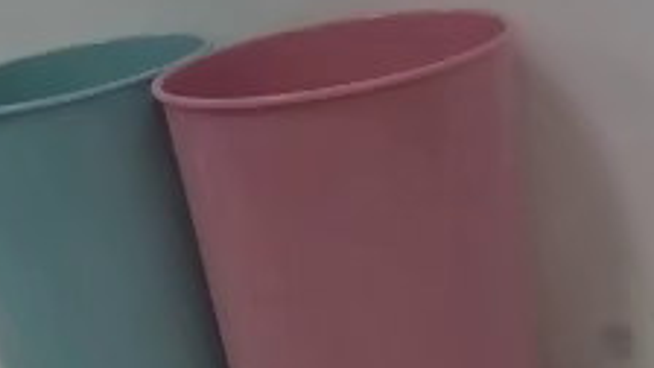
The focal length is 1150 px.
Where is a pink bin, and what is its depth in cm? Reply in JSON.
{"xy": [363, 235], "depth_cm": 47.3}
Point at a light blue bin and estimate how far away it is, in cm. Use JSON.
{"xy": [71, 223], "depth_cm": 55.7}
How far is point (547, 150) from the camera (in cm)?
56.6
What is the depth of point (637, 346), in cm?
58.4
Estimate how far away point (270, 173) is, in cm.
46.9
